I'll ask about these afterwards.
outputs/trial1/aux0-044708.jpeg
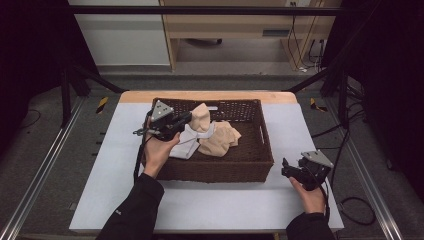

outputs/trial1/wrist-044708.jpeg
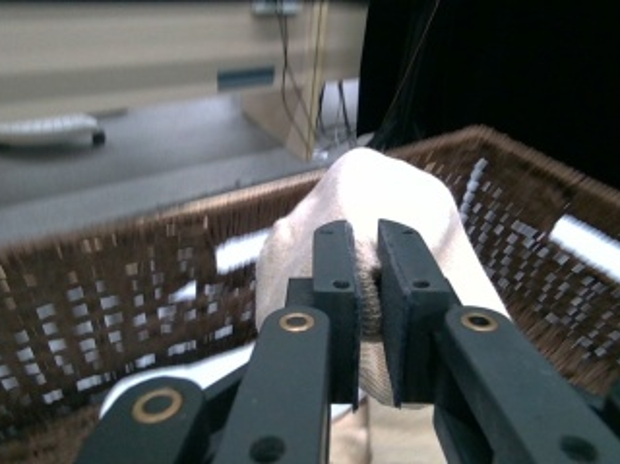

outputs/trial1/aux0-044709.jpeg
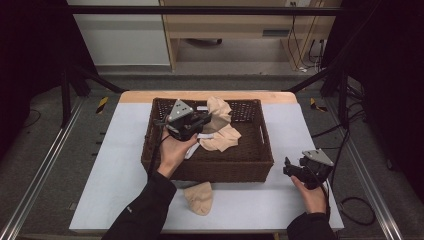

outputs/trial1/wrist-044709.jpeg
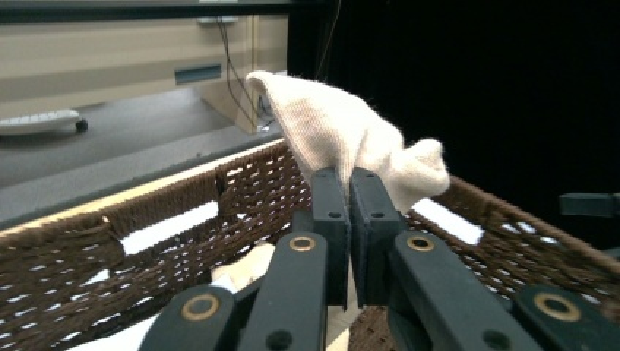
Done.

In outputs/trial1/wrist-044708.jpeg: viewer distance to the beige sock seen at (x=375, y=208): 133 millimeters
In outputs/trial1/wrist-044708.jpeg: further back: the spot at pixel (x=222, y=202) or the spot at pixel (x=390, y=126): The spot at pixel (x=390, y=126)
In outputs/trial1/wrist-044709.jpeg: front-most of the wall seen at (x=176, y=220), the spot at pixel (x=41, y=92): The wall seen at (x=176, y=220)
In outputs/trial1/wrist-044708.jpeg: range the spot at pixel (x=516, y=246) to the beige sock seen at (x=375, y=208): 244 millimeters
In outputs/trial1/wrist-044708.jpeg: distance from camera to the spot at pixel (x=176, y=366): 269 millimeters
